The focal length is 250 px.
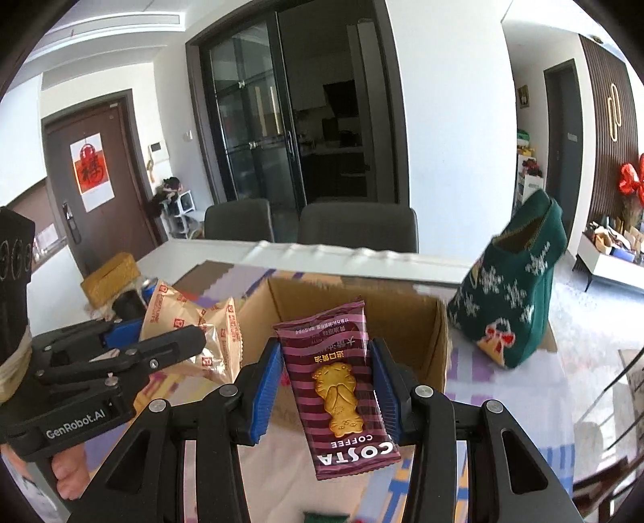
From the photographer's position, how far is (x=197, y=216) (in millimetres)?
1886

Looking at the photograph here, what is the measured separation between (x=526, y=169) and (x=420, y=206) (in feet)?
8.569

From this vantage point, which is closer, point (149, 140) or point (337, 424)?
point (337, 424)

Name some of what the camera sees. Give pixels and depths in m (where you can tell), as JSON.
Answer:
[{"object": "box", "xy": [439, 346]}, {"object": "maroon Costa Coffee biscuit packet", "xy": [334, 386], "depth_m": 0.103}]

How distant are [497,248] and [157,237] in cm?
260.4

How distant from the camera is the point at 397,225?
0.660m

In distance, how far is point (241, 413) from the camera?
66mm

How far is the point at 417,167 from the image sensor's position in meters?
1.145

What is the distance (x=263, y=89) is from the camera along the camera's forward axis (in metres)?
1.292

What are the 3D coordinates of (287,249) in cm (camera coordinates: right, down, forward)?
(-11.7, -8.6, 75.3)

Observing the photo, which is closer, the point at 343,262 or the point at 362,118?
the point at 343,262

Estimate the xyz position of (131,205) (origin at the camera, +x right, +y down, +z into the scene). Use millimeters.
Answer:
(-1851, -680, 1756)

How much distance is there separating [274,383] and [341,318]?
1.65 inches

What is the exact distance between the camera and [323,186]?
137.65 inches

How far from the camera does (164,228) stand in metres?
2.001

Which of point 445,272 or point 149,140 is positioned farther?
point 149,140

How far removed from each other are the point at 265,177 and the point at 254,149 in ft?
0.758

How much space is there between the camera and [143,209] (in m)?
1.865
